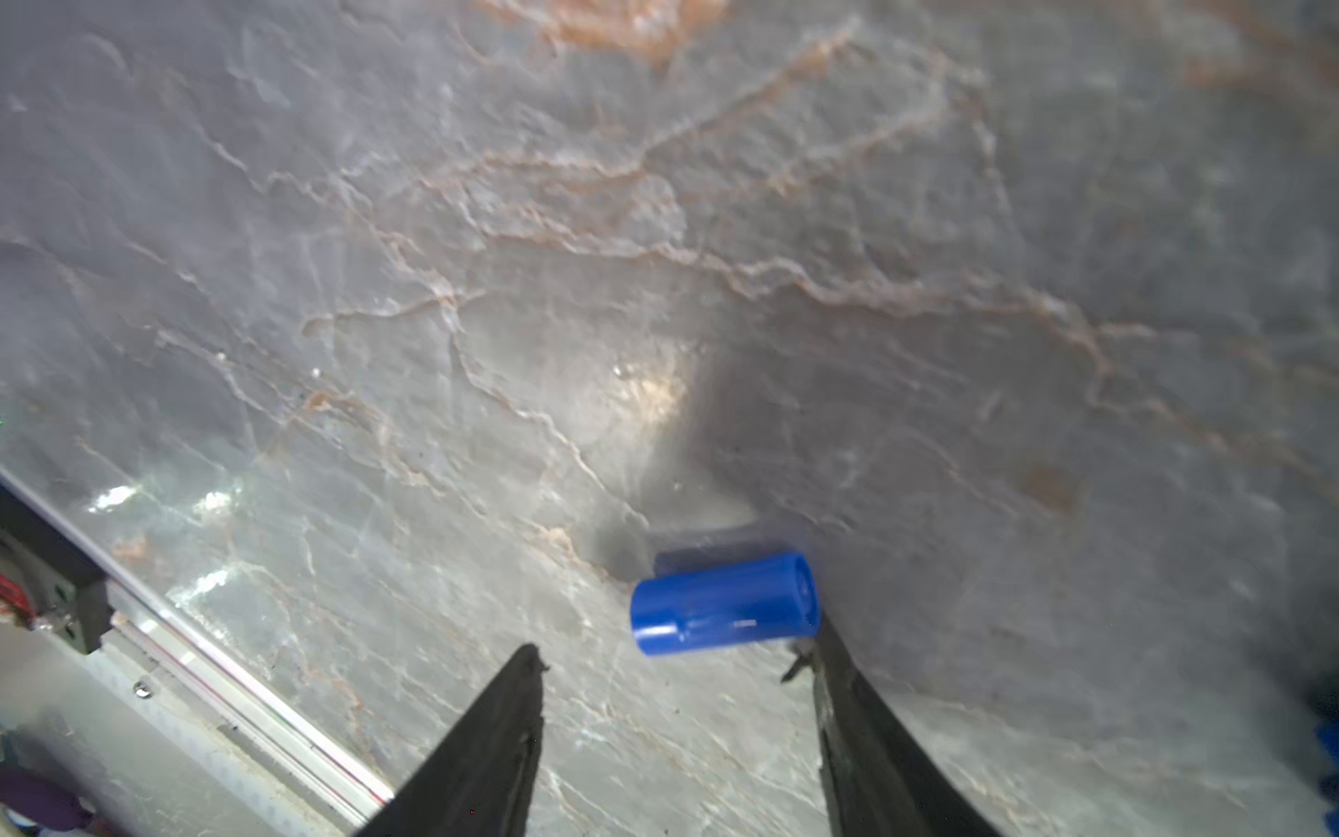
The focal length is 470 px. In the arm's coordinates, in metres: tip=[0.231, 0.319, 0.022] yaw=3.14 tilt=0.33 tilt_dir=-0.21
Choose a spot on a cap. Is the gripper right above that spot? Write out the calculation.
Cap: pixel (724, 606)
Going straight down, the gripper lands at: (673, 669)
Error right in the picture ~ 0.009 m
Error up in the picture ~ 0.017 m
Picture right, in the arm's axes = (cos(yaw), sin(yaw)) = (cos(3.14), sin(3.14)) = (-1.000, 0.002)
Picture up, in the arm's axes = (-sin(yaw), cos(yaw)) = (-0.002, -1.000)
Move = error right * picture right + error up * picture up = 0.009 * (-1.000, 0.002) + 0.017 * (-0.002, -1.000) = (-0.009, -0.017) m
Target = tip + move = (0.231, 0.319) + (-0.009, -0.017) = (0.222, 0.302) m
Length of the move = sqrt((-0.009)**2 + (-0.017)**2) = 0.019 m
Lined up (within 0.02 m)? 0.019 < 0.02, so yes
